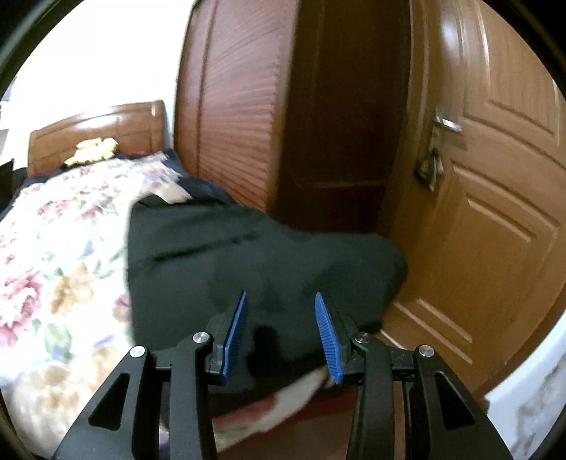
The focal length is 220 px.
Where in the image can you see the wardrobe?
(240, 105)

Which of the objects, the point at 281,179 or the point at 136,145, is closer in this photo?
the point at 281,179

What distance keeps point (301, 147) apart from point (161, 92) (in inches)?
70.12

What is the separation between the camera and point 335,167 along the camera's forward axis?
55.4cm

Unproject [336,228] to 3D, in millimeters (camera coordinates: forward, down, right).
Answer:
(674, -39, 192)

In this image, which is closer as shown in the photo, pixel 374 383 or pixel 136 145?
pixel 374 383

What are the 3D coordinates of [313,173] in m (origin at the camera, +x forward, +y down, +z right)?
(0.523, -0.162, 0.095)

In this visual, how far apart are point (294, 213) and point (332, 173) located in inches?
5.77

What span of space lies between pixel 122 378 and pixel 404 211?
2.726 ft

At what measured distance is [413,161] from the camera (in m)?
0.613

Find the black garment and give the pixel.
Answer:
[247, 255]

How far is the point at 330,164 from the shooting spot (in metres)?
0.538

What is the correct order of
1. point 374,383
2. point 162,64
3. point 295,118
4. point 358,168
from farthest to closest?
point 162,64
point 358,168
point 295,118
point 374,383

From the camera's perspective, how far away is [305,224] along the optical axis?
592mm

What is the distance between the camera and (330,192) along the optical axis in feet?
1.925

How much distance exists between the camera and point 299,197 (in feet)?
1.766

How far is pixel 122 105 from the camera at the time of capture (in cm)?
128.8

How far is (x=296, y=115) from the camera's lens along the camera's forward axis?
1.367 ft

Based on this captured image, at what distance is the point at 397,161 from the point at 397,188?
3.64 inches
